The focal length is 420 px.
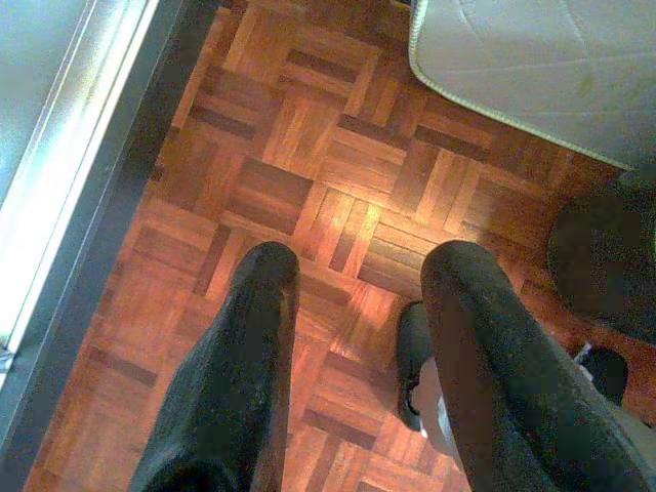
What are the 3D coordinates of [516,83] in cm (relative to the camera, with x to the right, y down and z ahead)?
(23.7, -20.7, 53.4)

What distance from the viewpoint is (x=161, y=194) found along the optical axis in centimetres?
67.9

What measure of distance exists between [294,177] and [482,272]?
0.597 meters

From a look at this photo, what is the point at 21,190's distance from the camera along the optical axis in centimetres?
51.7

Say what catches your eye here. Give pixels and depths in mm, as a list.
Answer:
- parquet floor (309, 153): 664 mm

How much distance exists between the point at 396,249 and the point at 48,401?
0.588 meters

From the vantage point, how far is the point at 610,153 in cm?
62.6

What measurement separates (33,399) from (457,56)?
0.764 meters

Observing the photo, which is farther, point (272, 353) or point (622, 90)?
point (622, 90)

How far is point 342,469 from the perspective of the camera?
2.124 feet

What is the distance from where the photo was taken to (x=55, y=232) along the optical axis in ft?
1.784

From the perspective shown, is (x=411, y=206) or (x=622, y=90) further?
(x=411, y=206)

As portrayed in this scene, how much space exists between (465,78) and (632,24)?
22.4cm

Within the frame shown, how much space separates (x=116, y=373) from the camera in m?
0.669

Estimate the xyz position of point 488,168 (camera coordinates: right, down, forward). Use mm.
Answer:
(242, -118, 643)

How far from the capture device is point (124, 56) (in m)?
0.545

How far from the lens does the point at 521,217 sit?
0.639 metres

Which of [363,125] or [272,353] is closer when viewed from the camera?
[272,353]
